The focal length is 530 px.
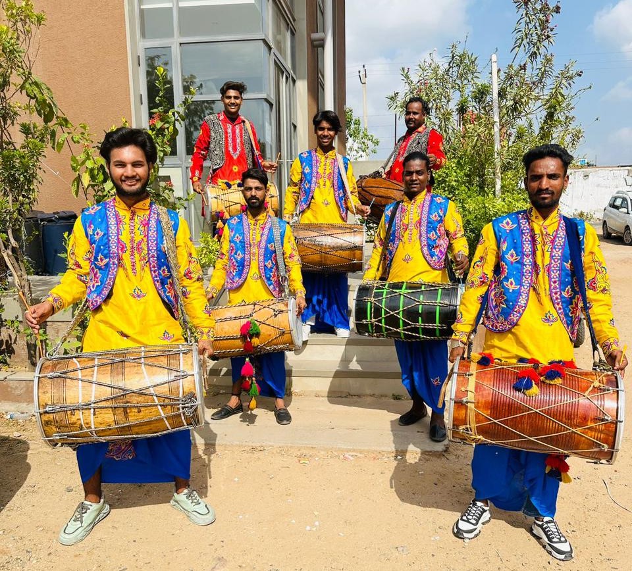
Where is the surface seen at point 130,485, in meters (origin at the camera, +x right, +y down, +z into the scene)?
(-1.17, 1.25, 3.35)

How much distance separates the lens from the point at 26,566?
260cm

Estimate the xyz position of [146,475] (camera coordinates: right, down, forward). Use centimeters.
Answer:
(-94, 105, 294)

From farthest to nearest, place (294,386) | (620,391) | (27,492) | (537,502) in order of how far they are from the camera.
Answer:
(294,386) > (27,492) > (537,502) > (620,391)

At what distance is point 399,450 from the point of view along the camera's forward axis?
3.76 m

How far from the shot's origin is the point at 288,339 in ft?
12.5

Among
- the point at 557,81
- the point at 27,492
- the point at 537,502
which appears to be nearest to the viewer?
the point at 537,502

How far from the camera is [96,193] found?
14.8 feet

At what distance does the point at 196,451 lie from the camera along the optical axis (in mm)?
3787

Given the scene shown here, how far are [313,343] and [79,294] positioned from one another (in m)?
2.92

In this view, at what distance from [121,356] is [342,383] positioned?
276cm

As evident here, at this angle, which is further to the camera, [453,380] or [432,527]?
[432,527]

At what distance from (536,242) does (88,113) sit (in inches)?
241

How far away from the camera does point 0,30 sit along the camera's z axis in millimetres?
4020

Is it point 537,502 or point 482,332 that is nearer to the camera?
point 537,502

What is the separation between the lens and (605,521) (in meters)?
2.95

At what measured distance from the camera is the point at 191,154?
291 inches

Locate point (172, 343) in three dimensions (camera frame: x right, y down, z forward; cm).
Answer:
(-73, 30, 272)

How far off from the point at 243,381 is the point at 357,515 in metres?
1.62

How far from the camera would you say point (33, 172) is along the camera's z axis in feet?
14.8

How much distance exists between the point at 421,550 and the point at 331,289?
302cm

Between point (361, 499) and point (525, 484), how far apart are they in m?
0.95

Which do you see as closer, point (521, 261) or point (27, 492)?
point (521, 261)
